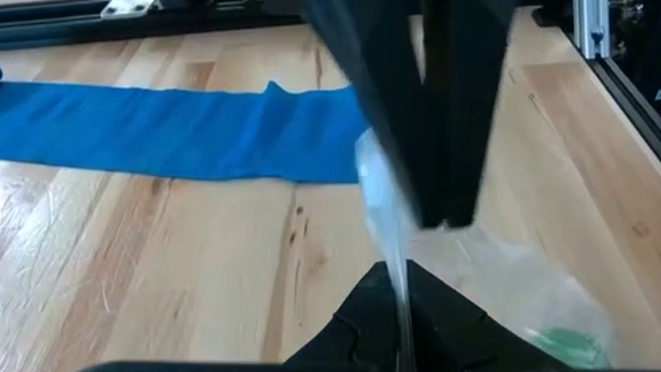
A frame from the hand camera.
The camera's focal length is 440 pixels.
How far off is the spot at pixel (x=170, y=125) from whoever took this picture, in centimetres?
around 34.2 cm
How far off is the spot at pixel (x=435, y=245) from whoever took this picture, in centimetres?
around 23.3 cm
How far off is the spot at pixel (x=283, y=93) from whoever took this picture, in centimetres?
around 35.1 cm
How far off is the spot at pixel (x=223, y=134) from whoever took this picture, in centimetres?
around 32.6 cm
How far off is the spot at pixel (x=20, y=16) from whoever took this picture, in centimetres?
around 49.8 cm
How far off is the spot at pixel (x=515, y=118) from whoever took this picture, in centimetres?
around 30.4 cm
